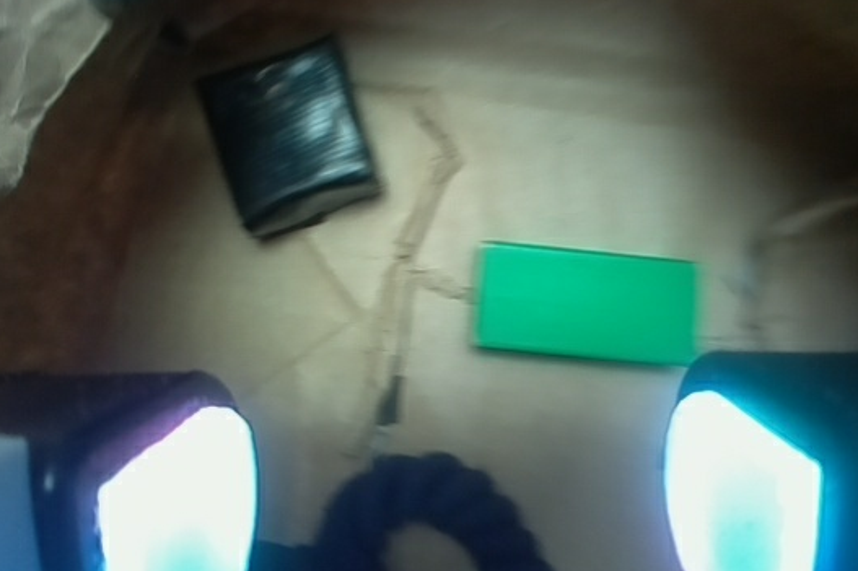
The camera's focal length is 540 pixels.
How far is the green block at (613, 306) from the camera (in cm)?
14.8
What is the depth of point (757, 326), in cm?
15.6
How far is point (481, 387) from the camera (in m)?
0.157
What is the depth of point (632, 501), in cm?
14.9
